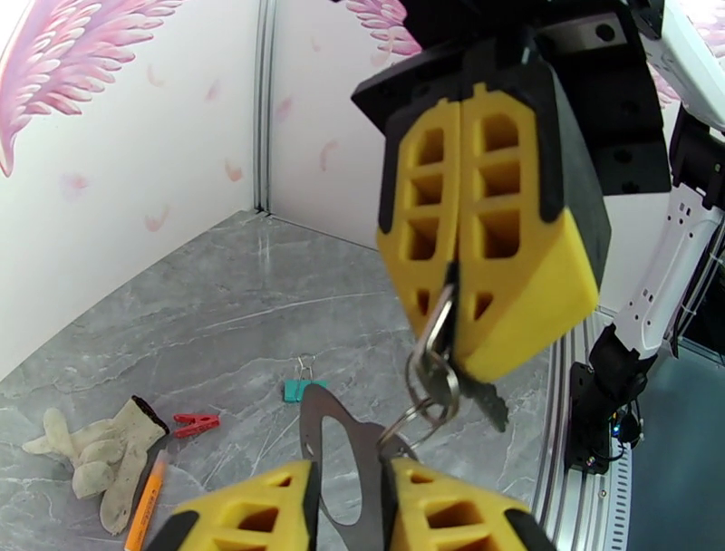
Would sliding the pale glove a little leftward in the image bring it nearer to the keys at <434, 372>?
no
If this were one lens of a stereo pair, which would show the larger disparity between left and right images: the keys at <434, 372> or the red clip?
the keys
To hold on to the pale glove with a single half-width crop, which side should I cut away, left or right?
right
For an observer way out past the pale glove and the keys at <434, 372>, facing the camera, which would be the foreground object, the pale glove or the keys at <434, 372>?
the pale glove
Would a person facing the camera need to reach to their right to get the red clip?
yes
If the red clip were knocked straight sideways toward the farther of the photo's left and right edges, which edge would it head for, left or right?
right
